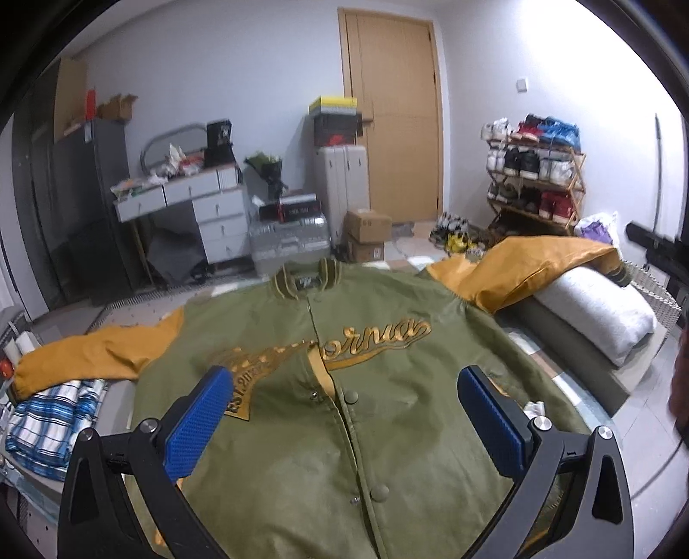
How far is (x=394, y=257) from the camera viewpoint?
63.00 inches

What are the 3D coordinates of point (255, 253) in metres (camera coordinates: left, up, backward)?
(0.498, 0.209, -1.390)

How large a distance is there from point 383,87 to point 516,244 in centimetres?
190.4

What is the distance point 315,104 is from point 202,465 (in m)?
1.825

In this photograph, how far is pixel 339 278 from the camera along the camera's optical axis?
1.749 ft

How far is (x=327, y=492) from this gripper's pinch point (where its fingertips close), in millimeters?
153

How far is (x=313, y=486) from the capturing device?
0.615 feet

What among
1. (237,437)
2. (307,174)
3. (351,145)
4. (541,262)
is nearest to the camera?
(237,437)

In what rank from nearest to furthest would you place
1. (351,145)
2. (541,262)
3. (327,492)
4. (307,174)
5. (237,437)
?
1. (327,492)
2. (237,437)
3. (541,262)
4. (351,145)
5. (307,174)

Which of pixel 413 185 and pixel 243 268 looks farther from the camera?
pixel 413 185

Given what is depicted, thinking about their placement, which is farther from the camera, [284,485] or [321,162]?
[321,162]

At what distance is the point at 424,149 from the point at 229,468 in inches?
91.05

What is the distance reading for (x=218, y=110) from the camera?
1.395 metres

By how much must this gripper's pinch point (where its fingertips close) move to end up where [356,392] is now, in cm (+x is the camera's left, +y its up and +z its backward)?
(-1.2, -7.6, -14.3)

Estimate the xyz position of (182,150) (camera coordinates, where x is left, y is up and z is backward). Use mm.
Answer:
(1155, 998, -1414)

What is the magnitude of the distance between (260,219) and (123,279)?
112.8 cm

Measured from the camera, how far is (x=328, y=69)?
143.6 centimetres

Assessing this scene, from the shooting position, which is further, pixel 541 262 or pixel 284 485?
pixel 541 262

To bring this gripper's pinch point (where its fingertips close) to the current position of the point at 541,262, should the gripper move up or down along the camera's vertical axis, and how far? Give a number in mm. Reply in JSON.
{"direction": "up", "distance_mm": 83}

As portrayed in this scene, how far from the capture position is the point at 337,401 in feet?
0.867

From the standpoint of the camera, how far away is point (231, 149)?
4.407 feet

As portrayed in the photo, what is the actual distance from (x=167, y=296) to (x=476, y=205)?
89.45 inches

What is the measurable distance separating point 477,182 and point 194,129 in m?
2.108

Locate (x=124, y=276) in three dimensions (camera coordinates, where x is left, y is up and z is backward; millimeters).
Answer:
(1549, 106, -1369)

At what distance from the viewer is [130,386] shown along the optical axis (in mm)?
263

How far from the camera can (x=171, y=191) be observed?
1.254m

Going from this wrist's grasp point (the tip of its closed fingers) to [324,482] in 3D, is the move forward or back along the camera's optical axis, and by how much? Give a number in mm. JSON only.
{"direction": "forward", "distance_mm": 62}
